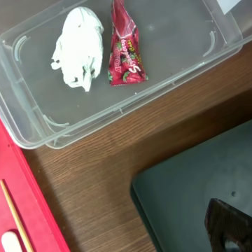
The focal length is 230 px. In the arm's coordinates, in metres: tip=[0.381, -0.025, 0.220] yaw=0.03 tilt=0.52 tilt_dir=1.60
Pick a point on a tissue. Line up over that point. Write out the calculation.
Tissue: pixel (78, 47)
Spot straight below the gripper: (97, 163)
Offset right in the image ≈ -0.025 m
Offset up in the image ≈ 0.154 m
Image right, in the arm's axes = (cos(yaw), sin(yaw)) = (cos(0.03), sin(0.03)) = (1.000, 0.030)
Image up, in the arm's axes = (-sin(yaw), cos(yaw)) = (-0.030, 1.000)
Move = offset right · image right + offset up · image up = -0.025 · (1.000, 0.030) + 0.154 · (-0.030, 1.000) = (-0.030, 0.153) m
Target = tip + move = (0.381, -0.025) + (-0.030, 0.153) = (0.351, 0.128) m
Length of the move = √((-0.030)² + 0.153²) = 0.156 m
Already lined up (within 0.02 m)? 0.156 ≥ 0.02, so no
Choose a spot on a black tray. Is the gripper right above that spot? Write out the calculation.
Black tray: pixel (246, 176)
Spot straight below the gripper: (97, 163)
Offset right in the image ≈ 0.208 m
Offset up in the image ≈ -0.015 m
Image right, in the arm's axes = (cos(yaw), sin(yaw)) = (cos(0.03), sin(0.03)) = (1.000, 0.030)
Image up, in the arm's axes = (-sin(yaw), cos(yaw)) = (-0.030, 1.000)
Move = offset right · image right + offset up · image up = 0.208 · (1.000, 0.030) + (-0.015) · (-0.030, 1.000) = (0.208, -0.009) m
Target = tip + move = (0.381, -0.025) + (0.208, -0.009) = (0.589, -0.034) m
Length of the move = √(0.208² + (-0.009)²) = 0.208 m
Lined up (within 0.02 m)? 0.208 ≥ 0.02, so no
